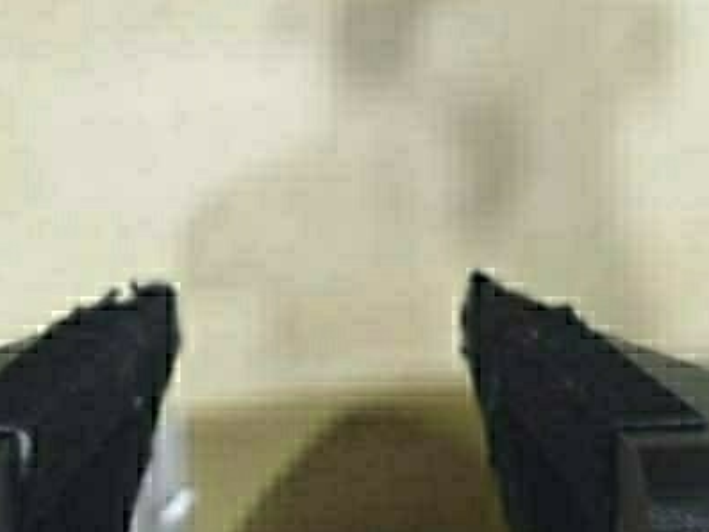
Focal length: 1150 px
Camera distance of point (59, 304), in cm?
64.7
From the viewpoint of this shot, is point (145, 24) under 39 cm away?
no
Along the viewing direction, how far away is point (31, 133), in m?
0.670
